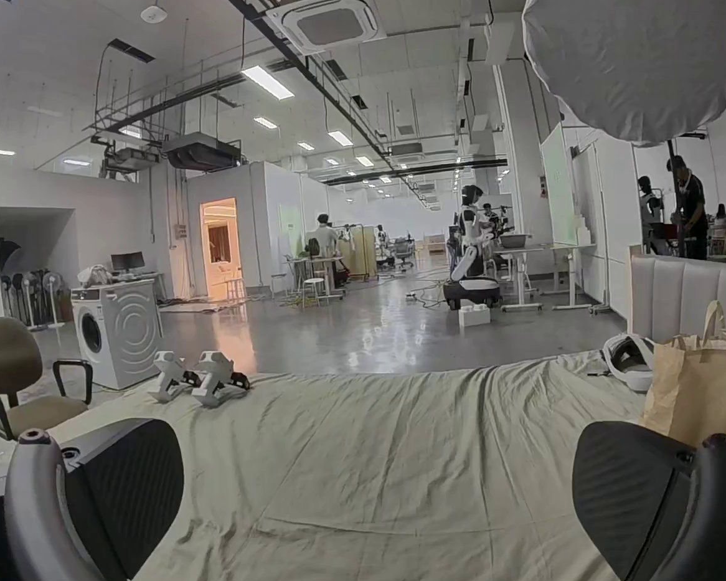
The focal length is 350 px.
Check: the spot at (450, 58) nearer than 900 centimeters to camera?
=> Yes.
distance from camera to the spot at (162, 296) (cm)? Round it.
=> 740 centimeters.
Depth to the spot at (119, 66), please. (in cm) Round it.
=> 523 centimeters.
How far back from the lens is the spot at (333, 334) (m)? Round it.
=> 4.09 meters.
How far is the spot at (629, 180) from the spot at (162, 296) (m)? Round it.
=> 8.60 meters.
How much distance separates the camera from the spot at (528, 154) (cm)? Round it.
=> 555 centimeters.
